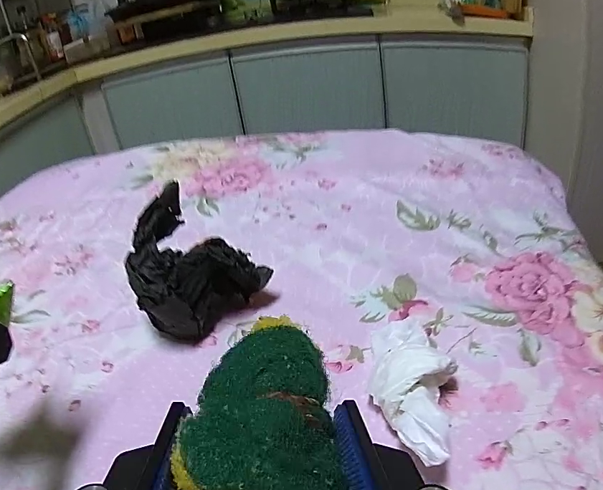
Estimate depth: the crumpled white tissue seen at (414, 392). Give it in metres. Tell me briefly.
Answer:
About 0.179 meters.
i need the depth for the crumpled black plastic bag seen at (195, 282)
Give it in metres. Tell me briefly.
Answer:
About 0.242 meters.
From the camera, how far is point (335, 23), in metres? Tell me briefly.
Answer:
Looks like 0.950 meters.
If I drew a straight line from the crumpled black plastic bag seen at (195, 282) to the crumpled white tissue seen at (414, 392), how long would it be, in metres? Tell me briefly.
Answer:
Somewhere around 0.133 meters.
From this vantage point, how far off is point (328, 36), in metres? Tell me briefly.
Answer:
0.972 meters, roughly.
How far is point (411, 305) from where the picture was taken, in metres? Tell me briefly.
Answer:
I'd estimate 0.248 meters.
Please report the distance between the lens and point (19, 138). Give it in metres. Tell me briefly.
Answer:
I'd say 0.833 meters.
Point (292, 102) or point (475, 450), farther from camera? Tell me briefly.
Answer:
Point (292, 102), it's more distant.
